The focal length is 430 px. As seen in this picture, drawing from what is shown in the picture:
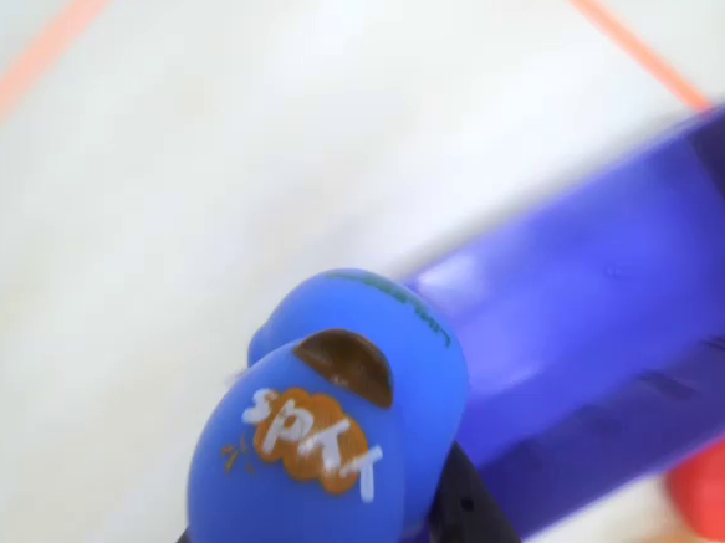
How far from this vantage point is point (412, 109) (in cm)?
28.3

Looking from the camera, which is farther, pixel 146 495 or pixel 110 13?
pixel 110 13

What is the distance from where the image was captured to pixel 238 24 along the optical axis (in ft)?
0.994

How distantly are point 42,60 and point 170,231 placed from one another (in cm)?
16.6

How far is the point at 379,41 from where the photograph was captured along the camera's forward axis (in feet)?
0.977

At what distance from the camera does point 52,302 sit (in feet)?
0.818

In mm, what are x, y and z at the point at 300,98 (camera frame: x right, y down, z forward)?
(-41, -112, 287)

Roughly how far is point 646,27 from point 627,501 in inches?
11.20

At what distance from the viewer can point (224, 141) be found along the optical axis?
0.279 meters

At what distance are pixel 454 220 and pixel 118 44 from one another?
26.0cm

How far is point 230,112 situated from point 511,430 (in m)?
0.256

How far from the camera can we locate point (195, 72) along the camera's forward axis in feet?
0.960

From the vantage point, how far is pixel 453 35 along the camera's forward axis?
0.298 meters

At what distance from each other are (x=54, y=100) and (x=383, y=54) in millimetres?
224

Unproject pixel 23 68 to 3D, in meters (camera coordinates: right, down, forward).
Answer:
(-0.238, -0.143, 0.295)

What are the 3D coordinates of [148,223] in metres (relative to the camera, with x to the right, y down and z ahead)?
(-0.134, -0.030, 0.263)

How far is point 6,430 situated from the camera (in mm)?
228

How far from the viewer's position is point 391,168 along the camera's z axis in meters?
0.272

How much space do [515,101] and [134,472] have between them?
31.3 cm
